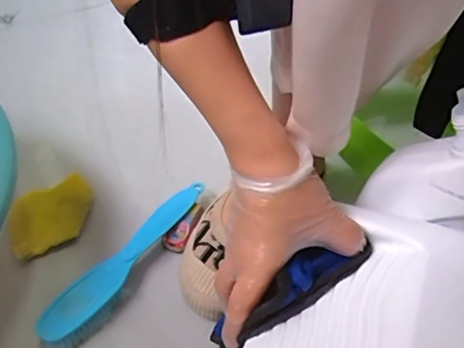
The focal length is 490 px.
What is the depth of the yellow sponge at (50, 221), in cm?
53.5
